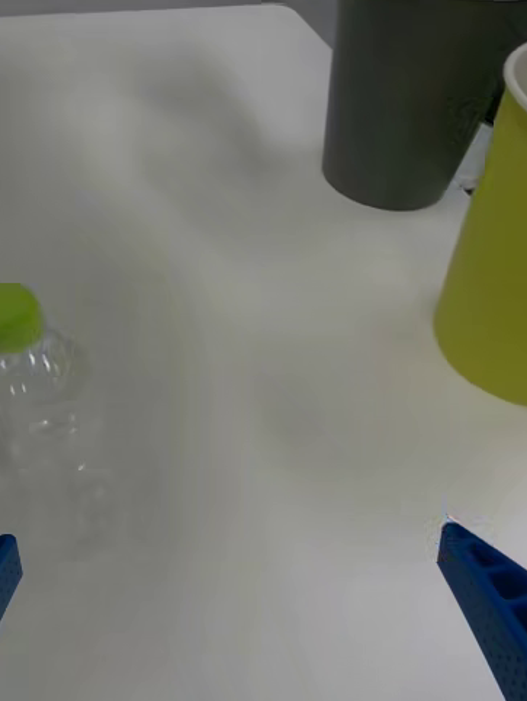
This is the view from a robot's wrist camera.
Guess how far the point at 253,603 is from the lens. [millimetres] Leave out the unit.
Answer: 362
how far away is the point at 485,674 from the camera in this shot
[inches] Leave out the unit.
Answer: 13.8
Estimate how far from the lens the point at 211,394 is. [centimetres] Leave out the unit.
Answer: 47.5
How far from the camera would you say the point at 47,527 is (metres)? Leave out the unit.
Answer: 0.378
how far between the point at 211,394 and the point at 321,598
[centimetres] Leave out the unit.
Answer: 18.4
